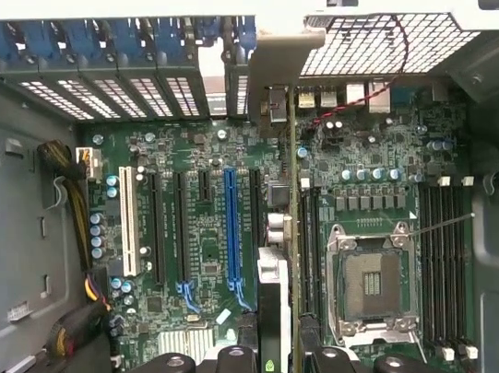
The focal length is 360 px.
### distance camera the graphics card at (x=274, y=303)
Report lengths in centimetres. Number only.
13.3

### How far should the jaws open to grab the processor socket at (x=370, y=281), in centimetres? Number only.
7.7

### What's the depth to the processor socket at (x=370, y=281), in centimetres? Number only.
30.7

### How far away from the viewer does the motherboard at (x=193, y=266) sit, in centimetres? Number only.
29.8

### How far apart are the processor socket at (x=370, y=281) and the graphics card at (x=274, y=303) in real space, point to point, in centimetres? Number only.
19.8

